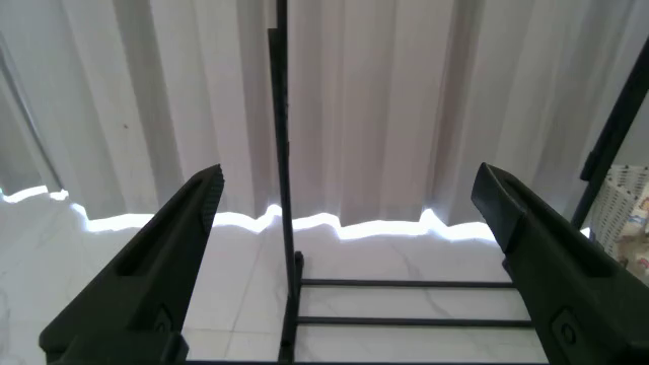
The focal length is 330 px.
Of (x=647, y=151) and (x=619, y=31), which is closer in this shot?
(x=619, y=31)

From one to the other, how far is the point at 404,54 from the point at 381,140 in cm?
28.7

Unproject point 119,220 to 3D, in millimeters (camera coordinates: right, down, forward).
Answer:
(-768, 135, 1248)

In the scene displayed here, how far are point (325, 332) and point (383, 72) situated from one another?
30.54 inches

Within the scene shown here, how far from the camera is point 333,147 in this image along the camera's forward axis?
117.4cm

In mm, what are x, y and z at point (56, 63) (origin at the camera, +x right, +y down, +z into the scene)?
(-877, -403, 1083)

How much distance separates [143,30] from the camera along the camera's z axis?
1.023m

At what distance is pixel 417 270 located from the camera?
1.096 m

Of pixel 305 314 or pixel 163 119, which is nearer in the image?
pixel 305 314

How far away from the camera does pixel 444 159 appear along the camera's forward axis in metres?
1.192

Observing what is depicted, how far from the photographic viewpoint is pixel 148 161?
125.0cm

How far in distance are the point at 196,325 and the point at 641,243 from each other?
100.4 centimetres

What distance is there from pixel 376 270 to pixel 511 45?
2.623 ft

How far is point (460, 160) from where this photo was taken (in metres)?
1.134

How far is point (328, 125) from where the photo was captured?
1.135 metres

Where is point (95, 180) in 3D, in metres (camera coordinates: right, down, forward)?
(-0.873, -0.016, 1.271)

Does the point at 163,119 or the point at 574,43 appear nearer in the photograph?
the point at 574,43

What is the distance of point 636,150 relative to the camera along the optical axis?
3.989 feet

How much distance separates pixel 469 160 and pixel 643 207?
0.599 m

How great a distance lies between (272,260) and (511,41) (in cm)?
100.1

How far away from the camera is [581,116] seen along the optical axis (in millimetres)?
1070
